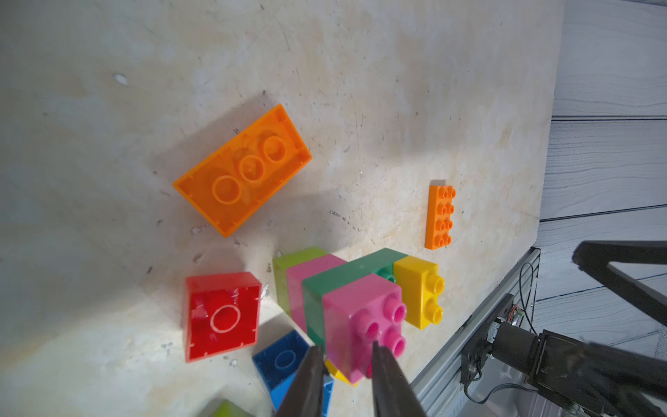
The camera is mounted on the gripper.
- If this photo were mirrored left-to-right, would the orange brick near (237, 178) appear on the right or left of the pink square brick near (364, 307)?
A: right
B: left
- A
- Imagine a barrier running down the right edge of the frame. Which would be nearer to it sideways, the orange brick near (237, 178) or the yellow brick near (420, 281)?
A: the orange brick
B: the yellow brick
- B
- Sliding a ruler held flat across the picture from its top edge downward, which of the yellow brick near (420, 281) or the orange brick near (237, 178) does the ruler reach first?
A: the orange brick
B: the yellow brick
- A
